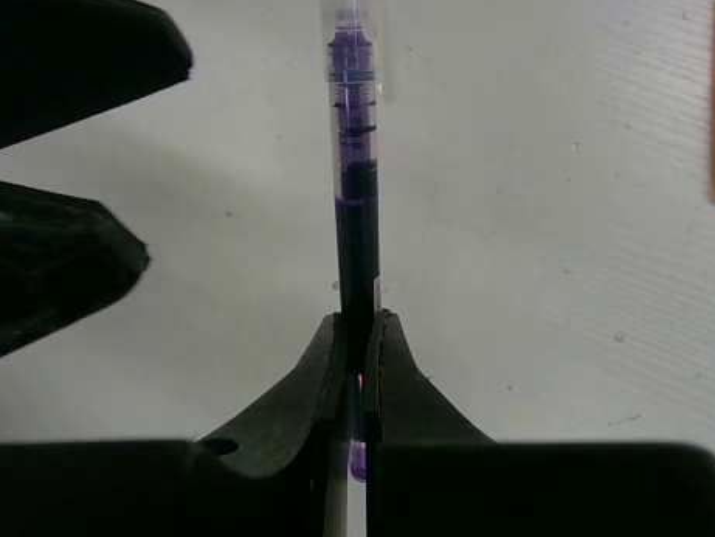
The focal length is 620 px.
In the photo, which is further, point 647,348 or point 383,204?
point 383,204

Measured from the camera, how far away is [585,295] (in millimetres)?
253

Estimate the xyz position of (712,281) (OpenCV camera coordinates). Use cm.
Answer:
(14.0, 0.5, 23.4)

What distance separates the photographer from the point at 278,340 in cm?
31.2

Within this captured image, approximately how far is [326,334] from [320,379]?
2.7 centimetres

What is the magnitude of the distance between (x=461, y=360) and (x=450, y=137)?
0.329ft

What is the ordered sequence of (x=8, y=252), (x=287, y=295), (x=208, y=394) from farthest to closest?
(x=208, y=394) → (x=287, y=295) → (x=8, y=252)

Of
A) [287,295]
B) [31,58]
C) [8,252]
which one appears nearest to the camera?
[8,252]

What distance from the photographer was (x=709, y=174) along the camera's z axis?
232mm

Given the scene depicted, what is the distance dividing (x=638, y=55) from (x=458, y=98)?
76 mm

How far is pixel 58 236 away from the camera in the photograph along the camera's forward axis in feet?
0.267

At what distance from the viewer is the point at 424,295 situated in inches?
11.05

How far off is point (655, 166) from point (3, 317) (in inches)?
9.13

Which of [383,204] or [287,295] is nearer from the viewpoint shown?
[383,204]

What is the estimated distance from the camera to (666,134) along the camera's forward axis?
0.236 meters

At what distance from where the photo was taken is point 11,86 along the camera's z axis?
4.97 inches

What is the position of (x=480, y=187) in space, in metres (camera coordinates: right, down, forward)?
(0.054, -0.036, 0.267)

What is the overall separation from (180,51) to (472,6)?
0.581 ft

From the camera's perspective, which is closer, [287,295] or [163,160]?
[287,295]

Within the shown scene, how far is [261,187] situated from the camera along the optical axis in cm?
31.0

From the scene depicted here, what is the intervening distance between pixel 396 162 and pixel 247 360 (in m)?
0.128

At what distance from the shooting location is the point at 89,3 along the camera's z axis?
116 millimetres

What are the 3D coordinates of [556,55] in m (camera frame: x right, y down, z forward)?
(0.084, -0.090, 0.251)
